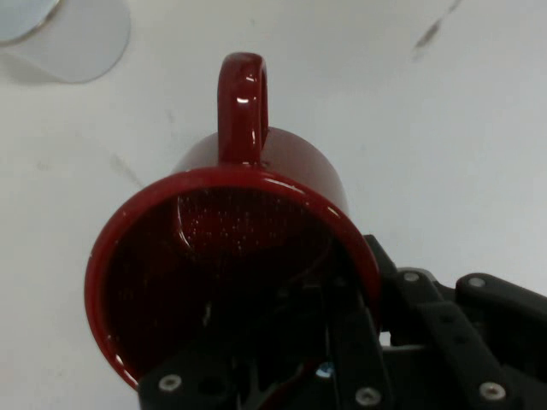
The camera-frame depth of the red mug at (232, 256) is 9.0 inches.
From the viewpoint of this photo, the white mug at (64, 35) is 11.2 inches away.
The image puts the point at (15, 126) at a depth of 14.8 inches.
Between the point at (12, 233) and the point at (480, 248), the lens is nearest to the point at (480, 248).
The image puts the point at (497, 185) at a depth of 12.7 inches.
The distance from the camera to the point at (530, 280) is 12.3 inches.
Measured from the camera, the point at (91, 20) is 11.8 inches away.
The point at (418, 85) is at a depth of 13.3 inches.
